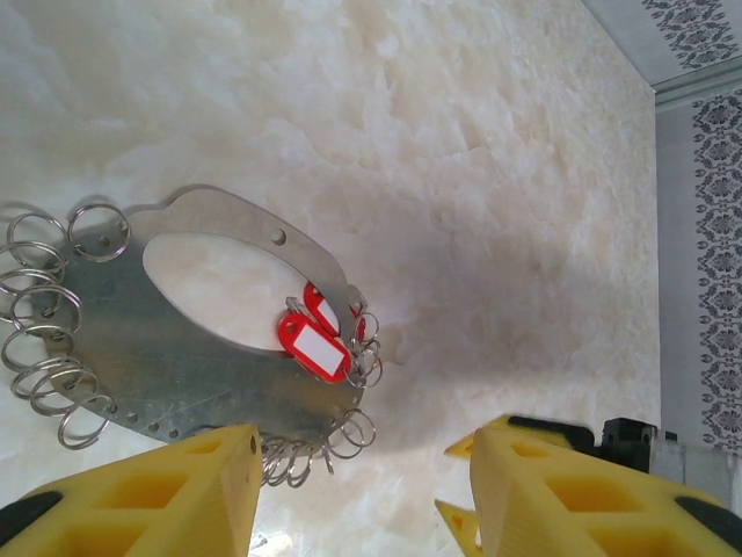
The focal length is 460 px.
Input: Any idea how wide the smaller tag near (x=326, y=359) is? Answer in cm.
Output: About 2.2 cm
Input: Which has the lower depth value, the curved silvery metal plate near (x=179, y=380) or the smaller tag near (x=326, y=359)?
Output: The curved silvery metal plate
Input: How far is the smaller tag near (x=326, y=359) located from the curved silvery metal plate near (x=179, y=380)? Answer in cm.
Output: About 7.9 cm
